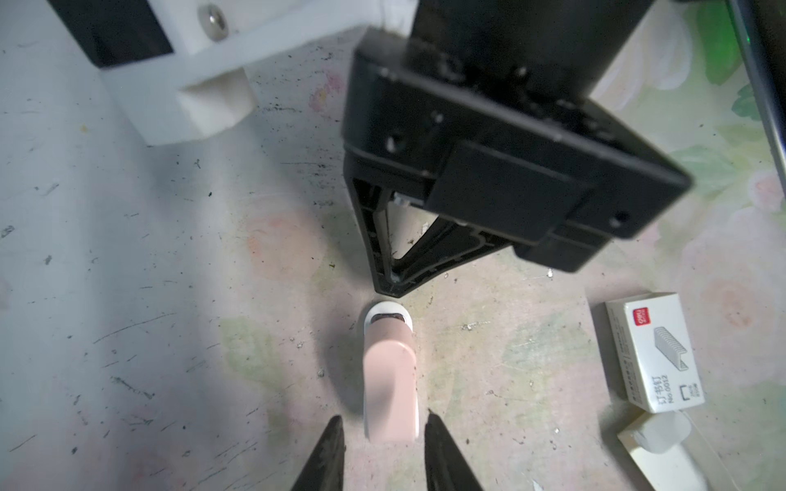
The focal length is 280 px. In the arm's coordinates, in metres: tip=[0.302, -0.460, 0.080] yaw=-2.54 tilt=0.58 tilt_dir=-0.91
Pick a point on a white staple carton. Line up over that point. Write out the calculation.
White staple carton: pixel (648, 319)
Where the gripper would land: (382, 403)
Offset right in the image ≈ 0.143 m
Offset up in the image ≈ 0.029 m
Image right, in the arm's axes = (cos(yaw), sin(yaw)) = (cos(-2.54), sin(-2.54)) = (-0.824, -0.566)
Image up, in the arm's axes = (-sin(yaw), cos(yaw)) = (0.566, -0.824)
Move = offset right × image right + offset up × image up = 0.143 × (-0.824, -0.566) + 0.029 × (0.566, -0.824) = (-0.101, -0.105) m
Target = tip + move = (0.302, -0.460) + (-0.101, -0.105) = (0.201, -0.565) m
Distance to move = √((-0.101)² + (-0.105)²) = 0.146 m
Lined up before the move (within 0.02 m)? 0.146 ≥ 0.02, so no
